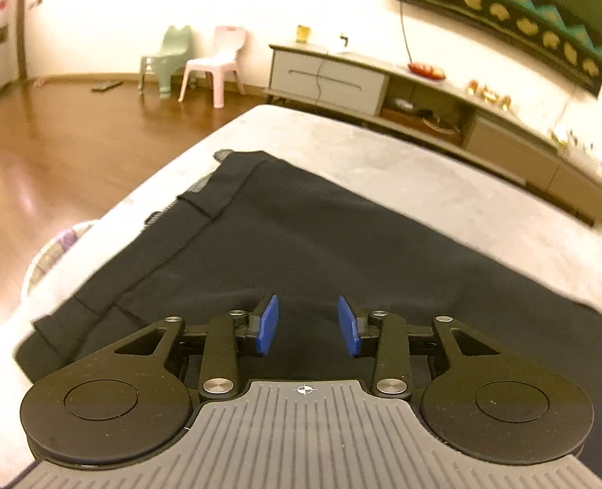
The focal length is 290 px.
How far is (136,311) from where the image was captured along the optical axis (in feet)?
0.57

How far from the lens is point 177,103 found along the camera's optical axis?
170.7 centimetres

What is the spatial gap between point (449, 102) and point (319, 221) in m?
1.59

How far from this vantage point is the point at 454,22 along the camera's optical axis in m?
1.11

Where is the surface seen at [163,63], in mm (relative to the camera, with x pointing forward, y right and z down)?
(1603, -982, -1254)

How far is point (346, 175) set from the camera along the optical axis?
343 millimetres

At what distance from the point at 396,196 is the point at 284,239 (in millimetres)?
161

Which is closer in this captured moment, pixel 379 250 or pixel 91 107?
pixel 379 250

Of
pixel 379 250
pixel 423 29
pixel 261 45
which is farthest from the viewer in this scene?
pixel 261 45

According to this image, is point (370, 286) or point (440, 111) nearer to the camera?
point (370, 286)

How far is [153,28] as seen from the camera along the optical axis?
167.7 cm

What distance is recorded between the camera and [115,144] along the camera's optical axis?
4.233 ft

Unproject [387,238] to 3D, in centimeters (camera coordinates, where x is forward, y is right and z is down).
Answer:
(26.9, 8.1, -0.6)

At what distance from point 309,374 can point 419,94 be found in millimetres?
1705

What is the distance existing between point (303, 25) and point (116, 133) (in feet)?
4.30

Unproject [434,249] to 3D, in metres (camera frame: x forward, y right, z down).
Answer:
(0.266, 0.130, 0.005)

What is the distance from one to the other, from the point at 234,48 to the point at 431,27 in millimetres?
1286

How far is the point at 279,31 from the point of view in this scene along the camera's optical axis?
1.51m

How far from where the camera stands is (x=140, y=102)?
5.617ft

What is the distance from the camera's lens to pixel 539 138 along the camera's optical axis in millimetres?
1066

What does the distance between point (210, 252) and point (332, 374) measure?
128 mm

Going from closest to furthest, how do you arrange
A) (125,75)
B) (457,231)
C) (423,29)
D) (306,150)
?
(457,231)
(306,150)
(423,29)
(125,75)

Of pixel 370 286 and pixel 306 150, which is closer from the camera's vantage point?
pixel 370 286
